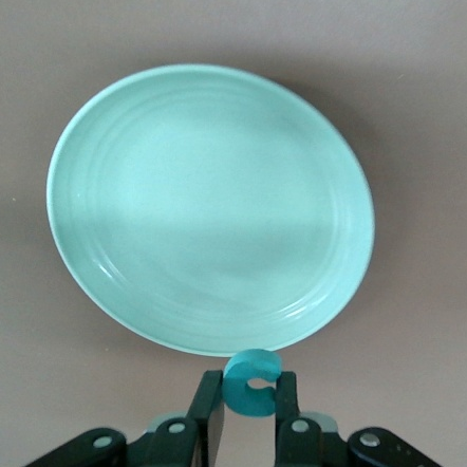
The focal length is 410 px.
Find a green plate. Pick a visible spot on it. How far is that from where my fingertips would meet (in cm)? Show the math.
Where the fingertips would meet: pixel (248, 393), depth: about 16.4 cm
Green plate: pixel (210, 212), depth: about 26.7 cm
Forward = object depth - fingertip depth = 26.7 - 16.4 = 10.3 cm
Right of the fingertips: about -3.1 cm
Down from the fingertips: about -7.9 cm
Straight-line distance = sqrt(forward^2 + right^2 + down^2) = sqrt(10.3^2 + (-3.1)^2 + (-7.9)^2) = 13.3 cm
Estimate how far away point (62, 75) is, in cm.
23.3
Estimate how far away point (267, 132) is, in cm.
23.9
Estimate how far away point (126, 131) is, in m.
0.241
